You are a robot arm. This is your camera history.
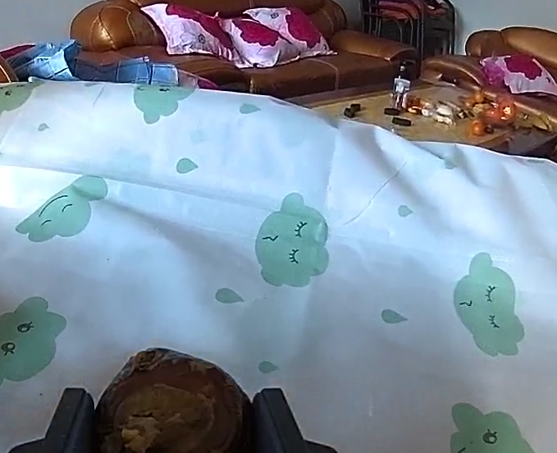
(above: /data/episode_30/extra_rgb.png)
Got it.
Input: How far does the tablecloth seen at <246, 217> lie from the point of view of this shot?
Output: Its depth is about 31cm.
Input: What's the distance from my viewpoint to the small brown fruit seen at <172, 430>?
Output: Somewhere near 10cm.
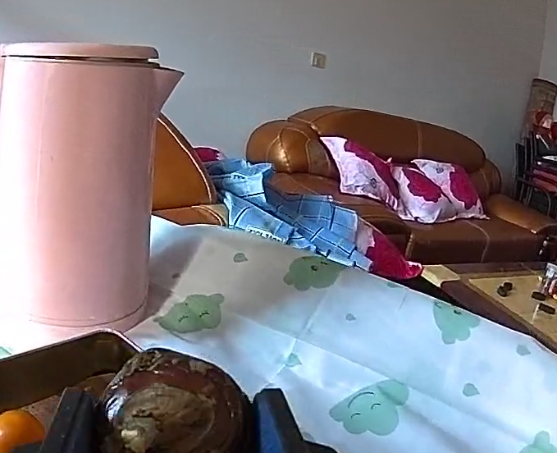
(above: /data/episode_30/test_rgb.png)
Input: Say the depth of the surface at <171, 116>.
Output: That's 257cm.
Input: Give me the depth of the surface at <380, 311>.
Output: I'd say 42cm.
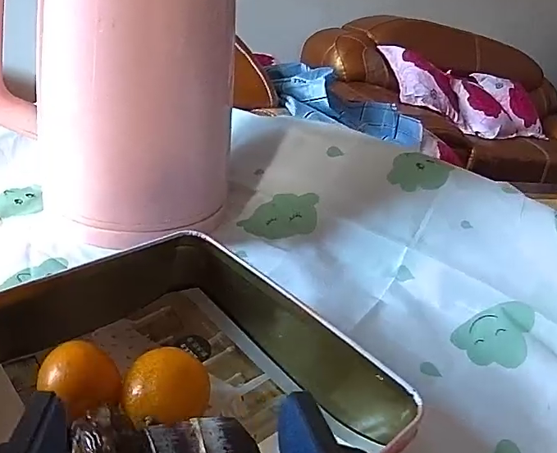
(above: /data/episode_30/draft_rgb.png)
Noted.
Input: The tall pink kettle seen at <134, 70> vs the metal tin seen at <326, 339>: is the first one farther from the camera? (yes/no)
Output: yes
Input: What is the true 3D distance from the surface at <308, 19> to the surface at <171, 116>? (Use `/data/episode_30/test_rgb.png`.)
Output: Close to 102cm.
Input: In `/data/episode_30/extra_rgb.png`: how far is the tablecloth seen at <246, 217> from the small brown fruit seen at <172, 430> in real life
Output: It comes to 21cm.
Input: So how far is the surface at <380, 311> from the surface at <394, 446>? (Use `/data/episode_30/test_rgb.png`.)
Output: Best guess: 12cm.
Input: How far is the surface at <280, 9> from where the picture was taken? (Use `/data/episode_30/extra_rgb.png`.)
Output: That's 294cm.
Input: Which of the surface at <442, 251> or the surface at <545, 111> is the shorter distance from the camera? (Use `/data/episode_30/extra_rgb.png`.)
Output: Pretty sure it's the surface at <442, 251>.
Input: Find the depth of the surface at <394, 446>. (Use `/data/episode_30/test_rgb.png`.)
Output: Approximately 32cm.
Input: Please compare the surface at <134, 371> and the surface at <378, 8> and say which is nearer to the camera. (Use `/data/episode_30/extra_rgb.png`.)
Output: Should be the surface at <134, 371>.
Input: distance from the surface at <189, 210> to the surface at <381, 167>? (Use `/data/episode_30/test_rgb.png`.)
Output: The distance is about 153cm.
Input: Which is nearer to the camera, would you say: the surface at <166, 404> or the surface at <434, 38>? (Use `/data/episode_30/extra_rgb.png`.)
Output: It looks like the surface at <166, 404> is nearer.
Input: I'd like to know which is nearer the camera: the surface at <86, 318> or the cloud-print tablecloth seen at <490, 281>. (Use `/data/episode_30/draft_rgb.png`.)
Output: The surface at <86, 318> is closer to the camera.
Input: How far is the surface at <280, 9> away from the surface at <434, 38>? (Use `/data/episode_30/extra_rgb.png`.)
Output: Estimated: 144cm.
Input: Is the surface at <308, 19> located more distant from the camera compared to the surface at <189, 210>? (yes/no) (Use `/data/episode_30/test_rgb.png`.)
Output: yes
